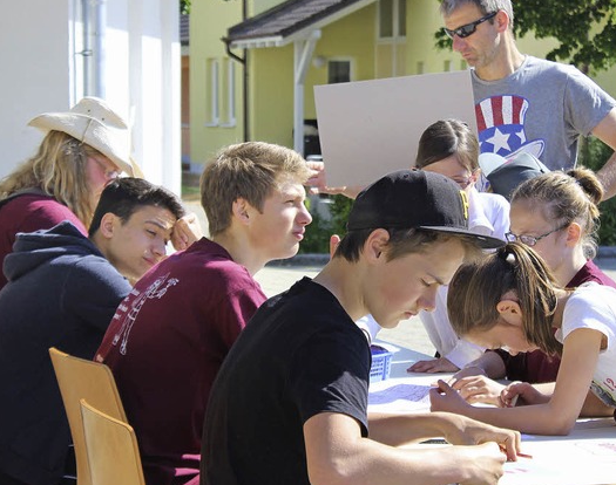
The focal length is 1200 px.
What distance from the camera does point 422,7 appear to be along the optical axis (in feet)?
93.6

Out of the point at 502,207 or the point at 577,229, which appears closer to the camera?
the point at 577,229

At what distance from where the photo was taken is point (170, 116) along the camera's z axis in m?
12.4

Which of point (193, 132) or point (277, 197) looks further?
point (193, 132)

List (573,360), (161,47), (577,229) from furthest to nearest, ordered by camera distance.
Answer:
(161,47) > (577,229) > (573,360)

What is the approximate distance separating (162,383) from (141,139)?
8843 mm

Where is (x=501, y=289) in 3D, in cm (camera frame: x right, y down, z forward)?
(48, 12, 293)

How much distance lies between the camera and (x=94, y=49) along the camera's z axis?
27.6 feet

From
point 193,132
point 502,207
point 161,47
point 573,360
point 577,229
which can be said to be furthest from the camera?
point 193,132

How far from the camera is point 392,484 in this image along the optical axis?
2.16 m

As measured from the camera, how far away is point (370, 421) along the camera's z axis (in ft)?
8.78

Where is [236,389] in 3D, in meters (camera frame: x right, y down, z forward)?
(-0.14, 0.28, 2.31)

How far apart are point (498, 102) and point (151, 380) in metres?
2.31

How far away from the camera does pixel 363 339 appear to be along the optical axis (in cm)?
225

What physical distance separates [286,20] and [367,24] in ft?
9.25

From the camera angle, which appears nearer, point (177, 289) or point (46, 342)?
point (177, 289)

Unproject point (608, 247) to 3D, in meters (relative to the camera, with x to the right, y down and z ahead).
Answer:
(4.19, 0.07, 16.59)

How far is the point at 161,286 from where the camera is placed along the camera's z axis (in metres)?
2.96

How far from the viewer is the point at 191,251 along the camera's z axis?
3.11m

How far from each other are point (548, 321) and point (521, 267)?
16 cm

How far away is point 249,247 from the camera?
3297 mm

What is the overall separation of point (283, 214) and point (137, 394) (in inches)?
27.7

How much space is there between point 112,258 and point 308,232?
1277cm
